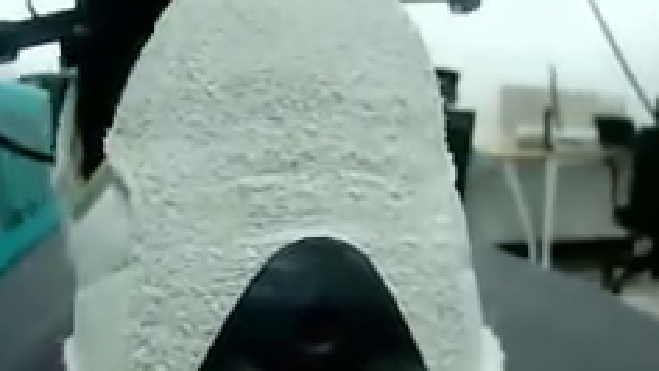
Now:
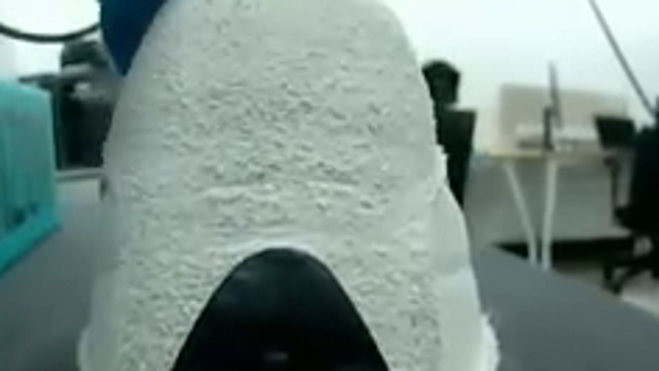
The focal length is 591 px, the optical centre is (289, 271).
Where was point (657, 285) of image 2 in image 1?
[657, 285]
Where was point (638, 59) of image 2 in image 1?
[637, 60]
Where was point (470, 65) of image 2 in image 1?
[469, 65]
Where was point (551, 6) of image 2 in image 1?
[550, 7]
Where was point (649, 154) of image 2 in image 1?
[648, 155]
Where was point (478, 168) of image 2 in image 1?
[478, 168]
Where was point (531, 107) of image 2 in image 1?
[531, 107]
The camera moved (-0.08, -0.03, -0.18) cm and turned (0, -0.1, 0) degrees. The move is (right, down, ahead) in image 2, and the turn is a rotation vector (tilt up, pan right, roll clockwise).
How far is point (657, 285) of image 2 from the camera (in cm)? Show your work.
Match in image 1: (657, 285)
Lens distortion: too large to triangulate
Depth ≈ 287.9 cm
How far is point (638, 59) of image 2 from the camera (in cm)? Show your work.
Match in image 1: (637, 60)
Lens distortion: too large to triangulate
Depth ≈ 339.8 cm
